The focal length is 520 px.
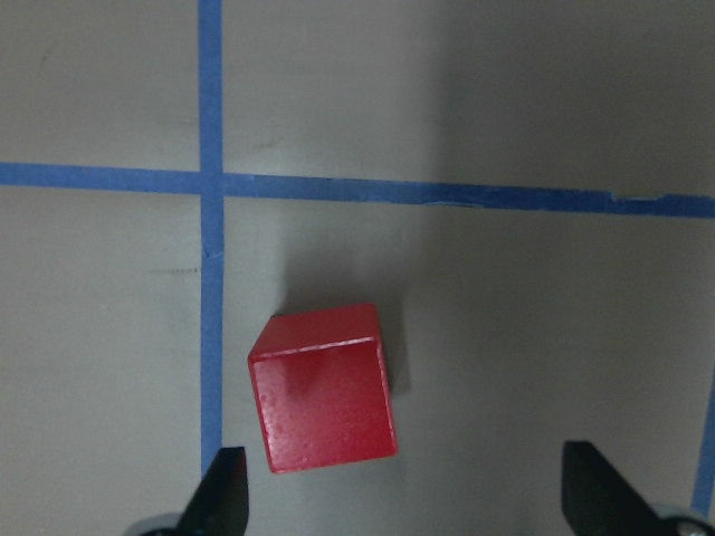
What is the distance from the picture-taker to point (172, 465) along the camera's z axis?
0.247 m

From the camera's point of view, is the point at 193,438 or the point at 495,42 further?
the point at 193,438

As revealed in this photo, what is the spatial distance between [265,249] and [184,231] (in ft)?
0.118

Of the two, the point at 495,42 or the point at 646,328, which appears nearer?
the point at 495,42

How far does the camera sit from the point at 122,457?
246mm

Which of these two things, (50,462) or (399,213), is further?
(50,462)

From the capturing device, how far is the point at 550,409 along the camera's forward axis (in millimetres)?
242

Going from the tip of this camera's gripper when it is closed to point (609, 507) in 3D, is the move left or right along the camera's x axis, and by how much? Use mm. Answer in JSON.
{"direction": "right", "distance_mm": 44}

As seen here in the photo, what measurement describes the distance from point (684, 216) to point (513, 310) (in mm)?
85

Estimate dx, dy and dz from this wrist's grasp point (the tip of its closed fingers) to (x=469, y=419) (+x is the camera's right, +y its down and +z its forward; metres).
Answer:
(0.039, 0.013, 0.083)

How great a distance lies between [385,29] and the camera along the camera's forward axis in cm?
21.3

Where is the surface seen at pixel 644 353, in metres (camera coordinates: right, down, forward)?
(0.130, 0.038, 0.238)

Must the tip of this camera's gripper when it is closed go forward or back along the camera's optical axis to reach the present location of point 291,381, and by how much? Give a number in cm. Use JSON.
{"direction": "forward", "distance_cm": 2.9}

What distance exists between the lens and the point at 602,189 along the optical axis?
8.83 inches

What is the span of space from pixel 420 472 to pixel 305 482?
0.182ft

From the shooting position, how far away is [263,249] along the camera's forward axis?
229 mm

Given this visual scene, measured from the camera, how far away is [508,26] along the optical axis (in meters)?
0.213

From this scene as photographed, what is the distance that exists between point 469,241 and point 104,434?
0.192 m

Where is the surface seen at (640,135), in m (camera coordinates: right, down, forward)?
(0.119, -0.057, 0.221)

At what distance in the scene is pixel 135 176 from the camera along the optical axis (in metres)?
0.223

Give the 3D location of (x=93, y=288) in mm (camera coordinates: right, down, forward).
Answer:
(-119, 8, 232)

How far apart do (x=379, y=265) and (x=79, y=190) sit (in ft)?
0.439

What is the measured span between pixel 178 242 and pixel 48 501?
0.477 feet

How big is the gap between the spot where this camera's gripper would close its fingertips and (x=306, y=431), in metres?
0.046

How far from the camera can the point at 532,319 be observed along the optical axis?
234 mm
